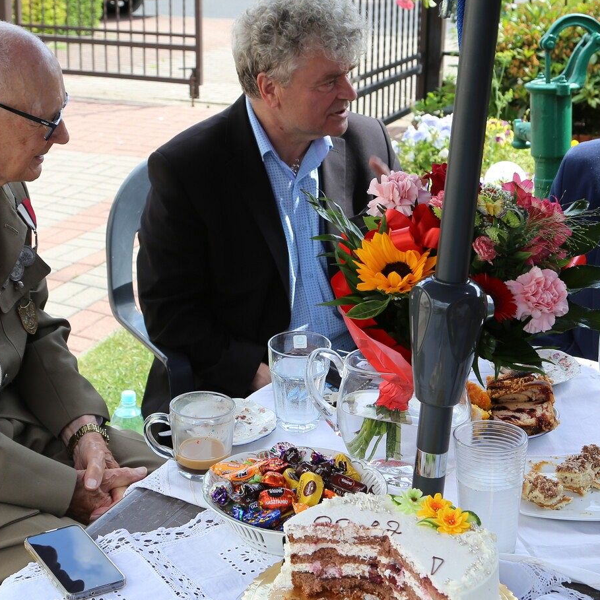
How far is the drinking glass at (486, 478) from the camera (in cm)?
157.4
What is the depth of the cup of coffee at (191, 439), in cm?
185.0
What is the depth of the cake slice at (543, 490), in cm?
172.0
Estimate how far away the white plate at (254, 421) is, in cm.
201.2
